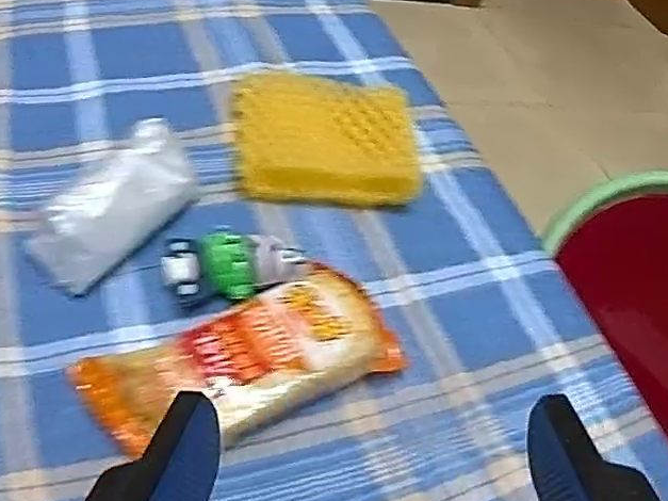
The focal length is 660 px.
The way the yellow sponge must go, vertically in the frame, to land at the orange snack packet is down.
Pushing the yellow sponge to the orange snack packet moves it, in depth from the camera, closer
